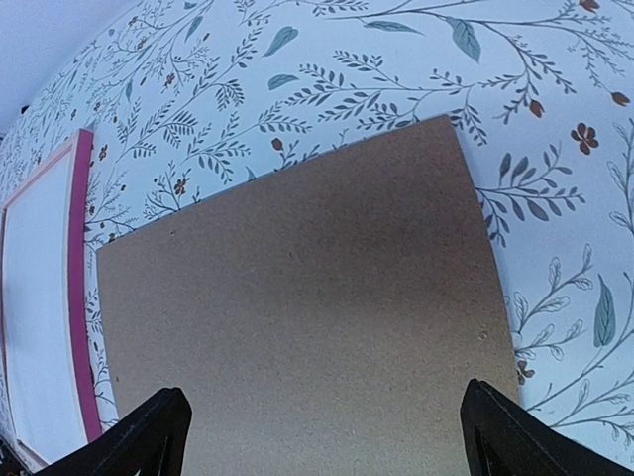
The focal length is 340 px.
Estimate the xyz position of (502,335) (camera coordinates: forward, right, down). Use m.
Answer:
(0.138, 0.086, 0.047)

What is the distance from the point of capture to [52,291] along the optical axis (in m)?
0.310

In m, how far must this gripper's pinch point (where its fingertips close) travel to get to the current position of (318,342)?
0.081

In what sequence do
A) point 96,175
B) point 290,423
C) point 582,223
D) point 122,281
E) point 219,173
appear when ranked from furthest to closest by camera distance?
point 96,175, point 122,281, point 219,173, point 290,423, point 582,223

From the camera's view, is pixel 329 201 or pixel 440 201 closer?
pixel 440 201

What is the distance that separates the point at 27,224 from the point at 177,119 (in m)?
0.349

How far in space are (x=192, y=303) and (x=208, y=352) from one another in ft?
0.111

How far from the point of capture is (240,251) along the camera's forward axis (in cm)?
20.0

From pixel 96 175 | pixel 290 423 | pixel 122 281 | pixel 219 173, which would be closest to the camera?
pixel 290 423

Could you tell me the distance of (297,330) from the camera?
0.179 meters

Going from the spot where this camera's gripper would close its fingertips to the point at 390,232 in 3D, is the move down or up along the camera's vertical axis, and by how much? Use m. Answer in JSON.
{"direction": "up", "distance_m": 0.054}

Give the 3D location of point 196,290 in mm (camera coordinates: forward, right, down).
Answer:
(210, -80, 35)

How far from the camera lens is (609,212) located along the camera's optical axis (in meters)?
0.125

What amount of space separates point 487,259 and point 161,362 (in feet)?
0.727

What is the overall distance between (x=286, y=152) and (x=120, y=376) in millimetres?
227

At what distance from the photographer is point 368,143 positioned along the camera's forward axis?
17.8 cm

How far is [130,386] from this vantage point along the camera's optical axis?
228 mm

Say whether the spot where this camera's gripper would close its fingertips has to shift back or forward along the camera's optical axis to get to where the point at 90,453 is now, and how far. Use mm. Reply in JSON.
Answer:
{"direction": "back", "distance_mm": 40}

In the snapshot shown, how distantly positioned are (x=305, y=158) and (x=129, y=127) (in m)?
0.202

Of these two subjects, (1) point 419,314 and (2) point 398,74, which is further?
(2) point 398,74

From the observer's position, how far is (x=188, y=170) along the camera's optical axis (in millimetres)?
234

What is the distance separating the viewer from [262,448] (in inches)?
7.00

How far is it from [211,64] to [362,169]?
0.167 metres

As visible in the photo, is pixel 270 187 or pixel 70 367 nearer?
pixel 270 187

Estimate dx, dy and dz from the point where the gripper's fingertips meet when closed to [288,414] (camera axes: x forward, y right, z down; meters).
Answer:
(0.081, -0.019, 0.049)

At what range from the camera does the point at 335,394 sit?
16.6 cm

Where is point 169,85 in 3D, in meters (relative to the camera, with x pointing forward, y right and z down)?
(0.262, -0.134, -0.135)
